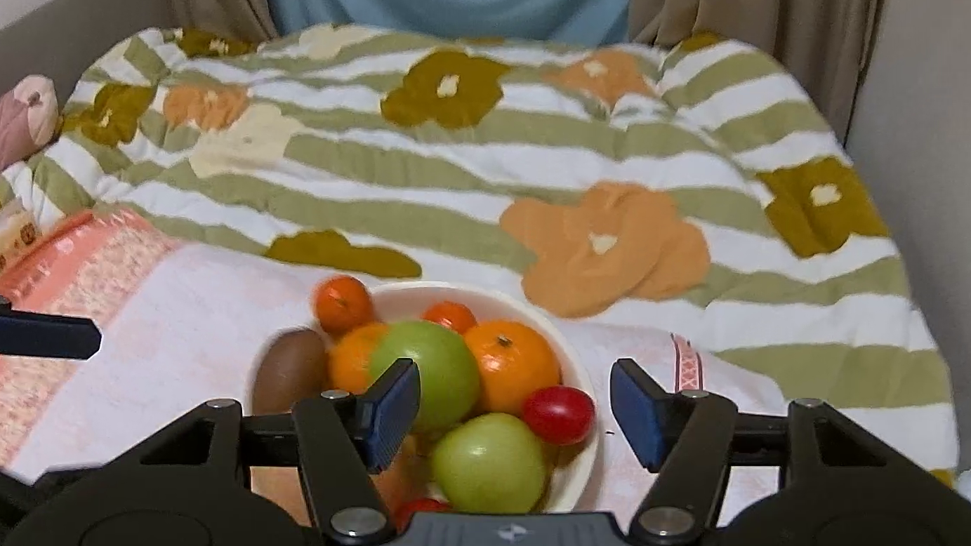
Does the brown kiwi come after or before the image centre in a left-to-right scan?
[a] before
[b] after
a

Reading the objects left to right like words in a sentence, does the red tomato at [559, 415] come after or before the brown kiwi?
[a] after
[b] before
a

